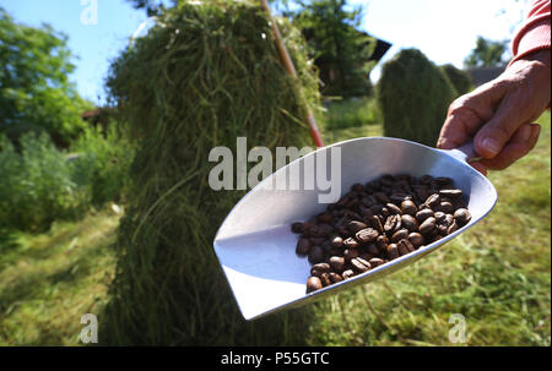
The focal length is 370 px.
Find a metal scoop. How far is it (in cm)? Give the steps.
Position in the image: (275, 213)
Endpoints: (223, 269), (471, 152)
Apparent span = √((471 − 223)² + (269 − 152)²) = 274 px
Physical span ≈ 17.1 cm
Depth = focal length × physical span ÷ apparent span = 370 × 17.1 ÷ 274 = 23.1 cm
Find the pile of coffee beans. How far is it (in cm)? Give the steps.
Position in the image: (378, 225)
Endpoints: (299, 255), (461, 191)
Apparent span = √((461 − 299)² + (255 − 191)²) = 174 px
Physical span ≈ 10.5 cm
Depth = focal length × physical span ÷ apparent span = 370 × 10.5 ÷ 174 = 22.3 cm
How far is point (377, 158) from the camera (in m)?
0.253
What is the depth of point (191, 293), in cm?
35.2
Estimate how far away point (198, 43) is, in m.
0.317
